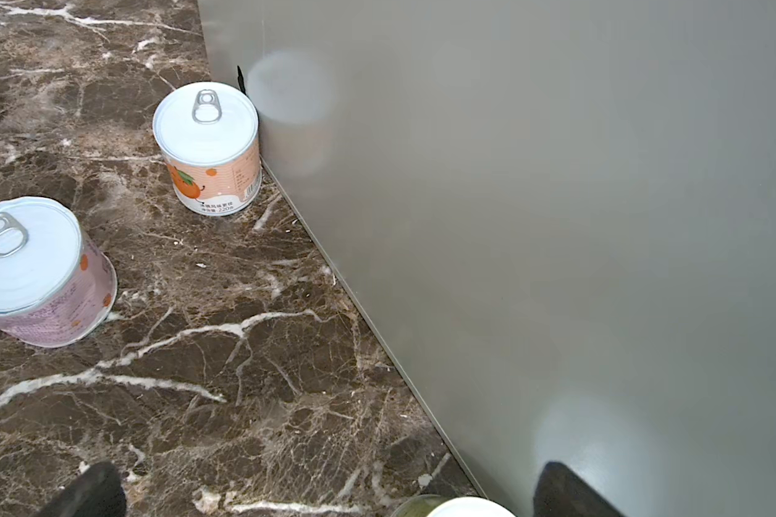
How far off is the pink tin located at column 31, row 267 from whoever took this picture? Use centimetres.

24.8

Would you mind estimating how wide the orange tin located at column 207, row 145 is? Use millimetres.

67

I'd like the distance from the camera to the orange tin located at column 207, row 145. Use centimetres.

29.7

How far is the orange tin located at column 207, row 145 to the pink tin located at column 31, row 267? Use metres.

0.131

